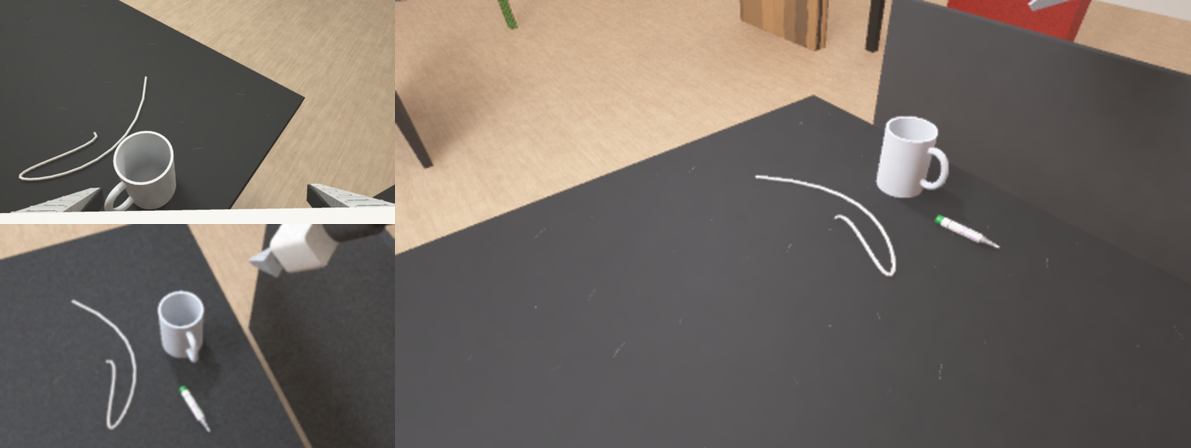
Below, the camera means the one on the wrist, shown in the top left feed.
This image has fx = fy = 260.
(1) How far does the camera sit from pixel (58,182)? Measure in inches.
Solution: Pixel (58,182) sits about 16.0in away.
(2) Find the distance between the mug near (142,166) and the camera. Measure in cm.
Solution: About 42.2cm.
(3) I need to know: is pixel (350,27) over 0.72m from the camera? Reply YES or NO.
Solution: YES
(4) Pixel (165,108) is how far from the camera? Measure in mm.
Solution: 498mm from the camera.
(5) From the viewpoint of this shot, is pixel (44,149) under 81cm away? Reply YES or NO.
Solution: YES
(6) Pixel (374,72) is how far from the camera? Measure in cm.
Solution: Pixel (374,72) sits about 150.1cm away.
